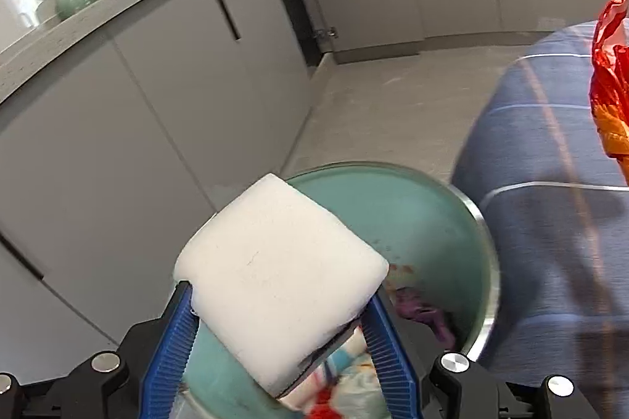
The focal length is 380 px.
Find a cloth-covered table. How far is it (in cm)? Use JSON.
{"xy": [586, 284], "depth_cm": 13.8}
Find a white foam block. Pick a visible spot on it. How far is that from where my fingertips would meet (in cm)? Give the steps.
Where the fingertips would meet: at (277, 295), depth: about 13.1 cm
White foam block: at (280, 272), depth: about 11.2 cm
Ahead = object depth - fingertip depth = 11.2 - 13.1 = -1.9 cm
Right of the fingertips: about 0.1 cm
Down from the fingertips: about -1.2 cm
Total distance = sqrt(ahead^2 + right^2 + down^2) = sqrt((-1.9)^2 + 0.1^2 + (-1.2)^2) = 2.2 cm
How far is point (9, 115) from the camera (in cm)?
44.3
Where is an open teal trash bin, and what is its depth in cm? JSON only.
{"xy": [437, 215], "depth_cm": 26.3}
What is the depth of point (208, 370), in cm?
24.9
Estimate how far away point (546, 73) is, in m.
0.271
